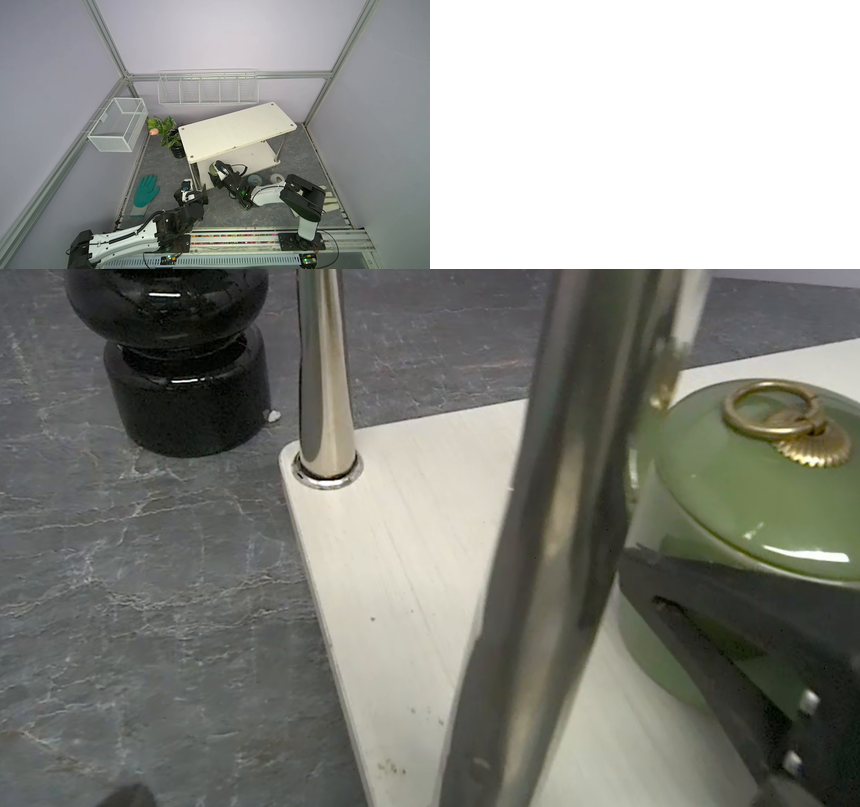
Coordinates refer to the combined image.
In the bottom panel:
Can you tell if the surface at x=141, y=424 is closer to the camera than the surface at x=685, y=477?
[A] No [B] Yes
A

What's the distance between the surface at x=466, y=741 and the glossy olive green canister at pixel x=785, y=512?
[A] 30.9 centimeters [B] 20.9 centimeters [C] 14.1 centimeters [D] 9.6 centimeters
D

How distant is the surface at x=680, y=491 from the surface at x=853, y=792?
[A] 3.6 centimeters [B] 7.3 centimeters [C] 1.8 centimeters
B

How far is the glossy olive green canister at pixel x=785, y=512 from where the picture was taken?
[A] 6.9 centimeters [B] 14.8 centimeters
B

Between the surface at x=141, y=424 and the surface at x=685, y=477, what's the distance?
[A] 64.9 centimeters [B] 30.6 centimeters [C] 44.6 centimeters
B

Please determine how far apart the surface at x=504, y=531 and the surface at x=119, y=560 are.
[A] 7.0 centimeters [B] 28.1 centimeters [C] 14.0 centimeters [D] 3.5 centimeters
B

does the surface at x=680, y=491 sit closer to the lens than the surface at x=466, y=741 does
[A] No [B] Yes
A

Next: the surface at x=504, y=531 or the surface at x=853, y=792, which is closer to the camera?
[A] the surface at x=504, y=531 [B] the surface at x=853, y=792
A

